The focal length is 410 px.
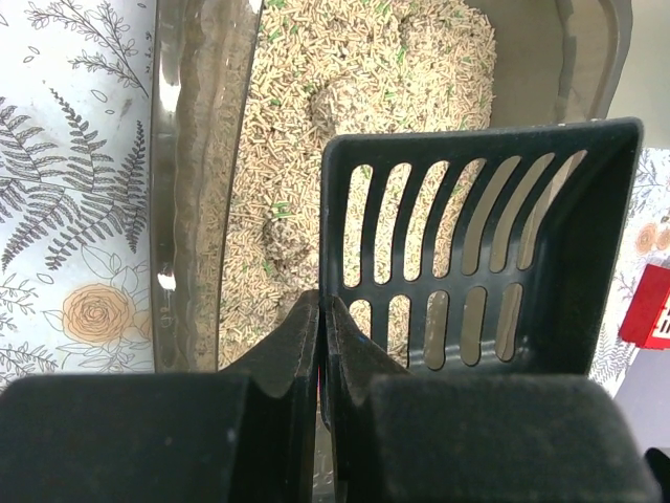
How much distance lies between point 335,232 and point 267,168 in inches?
5.22

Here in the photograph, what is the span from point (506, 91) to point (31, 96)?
0.304 metres

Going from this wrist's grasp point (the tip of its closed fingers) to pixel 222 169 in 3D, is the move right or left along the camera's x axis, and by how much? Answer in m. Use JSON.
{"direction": "left", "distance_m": 0.042}

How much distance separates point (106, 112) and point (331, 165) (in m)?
0.170

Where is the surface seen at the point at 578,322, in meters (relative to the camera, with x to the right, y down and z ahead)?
(0.091, 0.024, 0.148)

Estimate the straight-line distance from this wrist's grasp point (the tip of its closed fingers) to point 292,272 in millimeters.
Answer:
134

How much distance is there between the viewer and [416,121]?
283 mm

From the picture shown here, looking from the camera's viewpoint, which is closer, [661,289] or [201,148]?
[201,148]

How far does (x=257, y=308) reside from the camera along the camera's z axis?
283mm

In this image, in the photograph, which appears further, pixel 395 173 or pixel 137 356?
pixel 395 173

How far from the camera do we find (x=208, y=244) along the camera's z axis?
0.183 meters

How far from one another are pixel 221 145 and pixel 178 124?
2.8 centimetres

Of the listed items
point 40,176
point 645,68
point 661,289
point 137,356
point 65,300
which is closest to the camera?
point 40,176

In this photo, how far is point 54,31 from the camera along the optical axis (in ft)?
0.680

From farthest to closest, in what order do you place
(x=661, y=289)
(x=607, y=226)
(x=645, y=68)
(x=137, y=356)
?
(x=661, y=289)
(x=645, y=68)
(x=137, y=356)
(x=607, y=226)

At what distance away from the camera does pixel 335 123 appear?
25.3cm

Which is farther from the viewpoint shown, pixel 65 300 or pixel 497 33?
pixel 497 33

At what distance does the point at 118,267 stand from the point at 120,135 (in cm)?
7.9

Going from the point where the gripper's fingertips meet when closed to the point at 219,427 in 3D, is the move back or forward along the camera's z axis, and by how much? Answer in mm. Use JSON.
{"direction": "back", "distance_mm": 112}

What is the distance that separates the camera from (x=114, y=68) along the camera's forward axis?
0.222m

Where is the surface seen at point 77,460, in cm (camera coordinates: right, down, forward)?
(-1.8, 1.5, 3.0)

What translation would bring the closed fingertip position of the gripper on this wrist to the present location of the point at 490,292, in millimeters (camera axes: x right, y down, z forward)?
(65, -3, 10)

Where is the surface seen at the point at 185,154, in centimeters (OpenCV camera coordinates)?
(-6.1, -4.3, 17.7)

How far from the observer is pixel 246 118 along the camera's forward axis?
24.0cm

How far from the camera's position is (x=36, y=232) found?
228 mm

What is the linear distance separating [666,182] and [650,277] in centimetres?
11.3

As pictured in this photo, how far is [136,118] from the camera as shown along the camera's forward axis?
0.767ft
